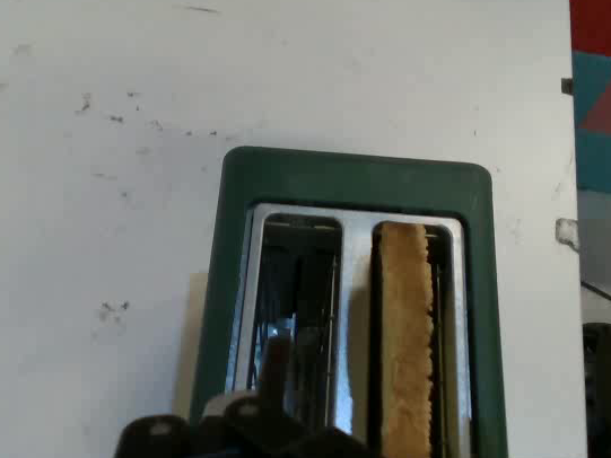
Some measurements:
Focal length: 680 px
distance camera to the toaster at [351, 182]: 0.309 m.
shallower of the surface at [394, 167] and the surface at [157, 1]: The surface at [394, 167].
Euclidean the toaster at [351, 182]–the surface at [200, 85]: 0.258 m.
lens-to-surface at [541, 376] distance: 0.435 m.
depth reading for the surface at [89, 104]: 0.516 m.
